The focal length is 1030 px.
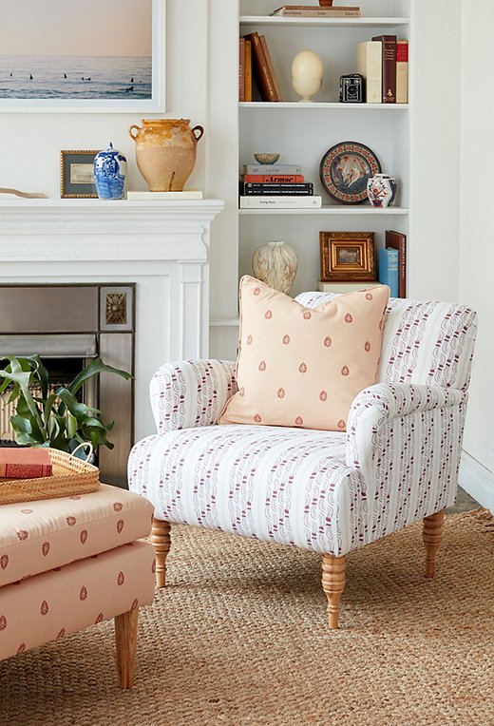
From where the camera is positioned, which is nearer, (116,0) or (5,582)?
(5,582)

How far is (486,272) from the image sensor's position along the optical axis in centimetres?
379

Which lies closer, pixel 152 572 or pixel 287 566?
pixel 152 572

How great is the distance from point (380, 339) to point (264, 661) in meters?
1.04

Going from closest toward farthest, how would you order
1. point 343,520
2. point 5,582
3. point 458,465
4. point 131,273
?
point 5,582 < point 343,520 < point 458,465 < point 131,273

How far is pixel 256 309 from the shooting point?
3094 millimetres

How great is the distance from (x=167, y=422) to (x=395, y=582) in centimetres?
80

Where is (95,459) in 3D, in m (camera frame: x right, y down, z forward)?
(-0.59, 0.37, 4.00)

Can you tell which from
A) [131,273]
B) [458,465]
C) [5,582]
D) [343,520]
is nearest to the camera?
[5,582]

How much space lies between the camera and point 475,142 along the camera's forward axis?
3.90 m

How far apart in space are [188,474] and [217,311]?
4.85 feet

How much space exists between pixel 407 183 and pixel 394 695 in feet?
7.90

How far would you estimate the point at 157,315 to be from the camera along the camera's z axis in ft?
13.0

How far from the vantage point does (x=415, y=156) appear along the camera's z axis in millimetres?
4094

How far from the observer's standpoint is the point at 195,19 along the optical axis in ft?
13.0

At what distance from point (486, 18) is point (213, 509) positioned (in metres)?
2.15

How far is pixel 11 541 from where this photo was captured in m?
1.98

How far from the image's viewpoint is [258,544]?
3.32 metres

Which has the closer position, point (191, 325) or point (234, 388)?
point (234, 388)

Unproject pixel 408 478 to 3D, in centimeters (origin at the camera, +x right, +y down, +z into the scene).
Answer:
(44, 31, 277)

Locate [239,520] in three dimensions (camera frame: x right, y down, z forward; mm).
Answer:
(-19, 408, 2678)

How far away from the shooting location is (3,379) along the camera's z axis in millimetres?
3996

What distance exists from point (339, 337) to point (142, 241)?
119cm
